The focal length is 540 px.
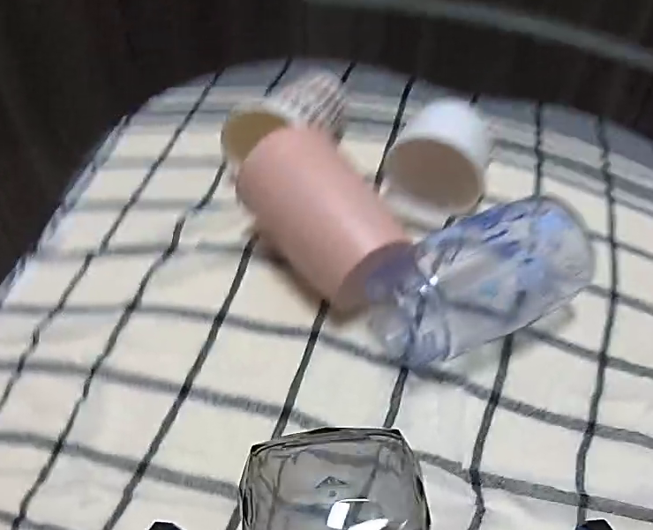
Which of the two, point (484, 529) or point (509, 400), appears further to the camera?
point (509, 400)

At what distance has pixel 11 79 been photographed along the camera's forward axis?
746 millimetres

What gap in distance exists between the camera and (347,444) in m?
0.179

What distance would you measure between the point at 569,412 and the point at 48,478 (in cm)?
30.2

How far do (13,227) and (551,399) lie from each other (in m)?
0.884

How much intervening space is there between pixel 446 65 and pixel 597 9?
27.9cm

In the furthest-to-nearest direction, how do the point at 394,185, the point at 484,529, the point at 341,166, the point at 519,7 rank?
the point at 519,7
the point at 394,185
the point at 341,166
the point at 484,529

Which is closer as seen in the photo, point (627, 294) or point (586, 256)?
point (586, 256)

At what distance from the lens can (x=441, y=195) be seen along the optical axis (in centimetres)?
36.5

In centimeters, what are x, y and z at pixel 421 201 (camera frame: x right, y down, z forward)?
(6.5, -4.6, 37.6)

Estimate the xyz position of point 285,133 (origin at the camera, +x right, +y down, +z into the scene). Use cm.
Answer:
(-2.6, -8.2, 33.1)

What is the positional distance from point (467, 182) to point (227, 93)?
0.896 ft

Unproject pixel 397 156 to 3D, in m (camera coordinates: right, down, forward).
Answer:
(0.046, -0.074, 0.359)

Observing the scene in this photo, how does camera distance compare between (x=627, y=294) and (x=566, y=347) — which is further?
(x=627, y=294)

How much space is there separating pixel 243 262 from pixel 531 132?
0.278 metres

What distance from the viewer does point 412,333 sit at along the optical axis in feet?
1.013

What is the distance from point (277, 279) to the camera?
351 millimetres

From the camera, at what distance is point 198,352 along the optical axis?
316mm

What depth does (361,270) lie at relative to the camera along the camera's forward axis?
0.294m

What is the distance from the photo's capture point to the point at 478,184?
0.348 meters

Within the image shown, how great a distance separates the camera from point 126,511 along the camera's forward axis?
0.251 meters

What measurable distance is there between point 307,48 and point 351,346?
2.529 feet

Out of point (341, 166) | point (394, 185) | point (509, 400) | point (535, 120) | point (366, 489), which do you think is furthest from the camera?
point (535, 120)
